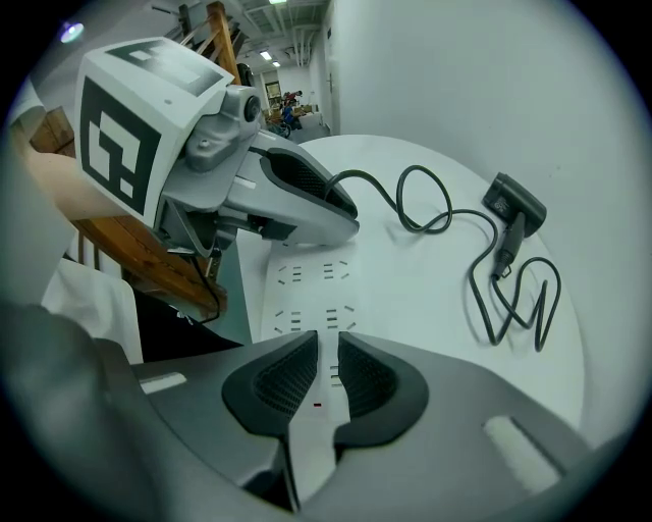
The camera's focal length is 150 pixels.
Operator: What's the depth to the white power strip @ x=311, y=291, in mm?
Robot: approx. 131 millimetres
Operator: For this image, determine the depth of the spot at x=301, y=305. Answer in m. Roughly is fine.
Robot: approx. 0.13 metres
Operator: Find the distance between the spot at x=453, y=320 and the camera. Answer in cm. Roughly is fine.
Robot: approx. 13 centimetres
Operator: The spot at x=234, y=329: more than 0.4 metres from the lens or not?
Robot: yes
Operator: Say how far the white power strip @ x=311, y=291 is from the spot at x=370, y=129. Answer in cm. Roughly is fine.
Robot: approx. 133 centimetres
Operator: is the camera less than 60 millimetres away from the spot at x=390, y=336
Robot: no
